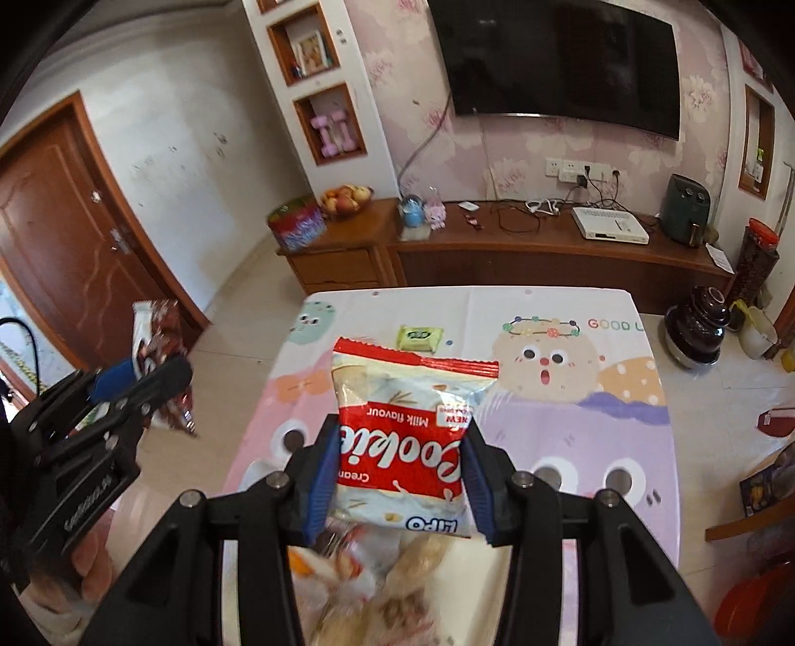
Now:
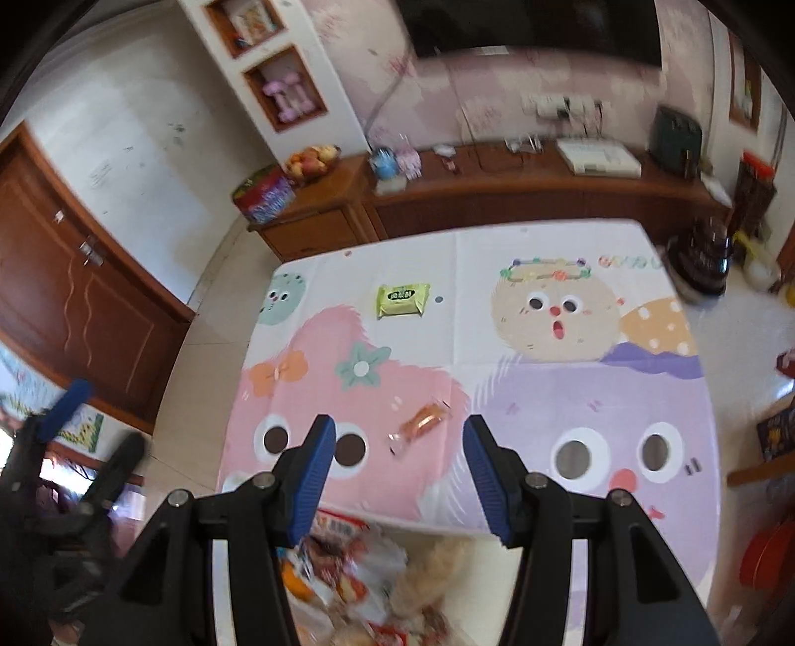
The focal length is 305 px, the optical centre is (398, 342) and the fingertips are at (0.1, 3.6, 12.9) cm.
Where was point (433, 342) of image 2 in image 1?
[440, 376]
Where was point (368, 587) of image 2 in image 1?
[364, 565]
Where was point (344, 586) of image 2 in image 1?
[342, 562]
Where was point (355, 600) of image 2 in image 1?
[350, 576]
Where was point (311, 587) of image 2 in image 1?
[313, 567]
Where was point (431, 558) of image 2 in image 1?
[421, 547]
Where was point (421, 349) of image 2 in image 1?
[429, 380]
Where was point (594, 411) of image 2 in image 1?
[568, 444]
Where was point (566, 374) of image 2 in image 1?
[548, 413]
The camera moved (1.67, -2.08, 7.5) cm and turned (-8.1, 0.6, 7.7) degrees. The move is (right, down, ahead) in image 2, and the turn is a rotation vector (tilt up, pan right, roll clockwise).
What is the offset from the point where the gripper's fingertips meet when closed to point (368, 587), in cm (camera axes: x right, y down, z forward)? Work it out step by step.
Same point in image 1: (364, 565)
Lens distortion: too large to triangulate
Estimated depth ≈ 19.9 cm
Right of the camera ≈ -2.6 cm
Down from the camera ≈ 21.1 cm
Offset = (right, down, depth) - fingertips = (-2.6, 21.1, 19.9) - (0.1, 3.6, 12.9) = (-2.7, 17.5, 7.0) cm
Between the fingers? no
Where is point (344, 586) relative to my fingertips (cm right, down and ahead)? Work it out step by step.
Same point in image 1: (342, 562)
Lens distortion: too large to triangulate
Estimated depth ≈ 20.0 cm
Right of the camera ≈ -4.7 cm
Down from the camera ≈ 21.4 cm
Offset = (right, down, depth) - fingertips = (-4.7, 21.4, 20.0) - (0.1, 3.6, 12.9) = (-4.8, 17.8, 7.1) cm
Between the fingers? no
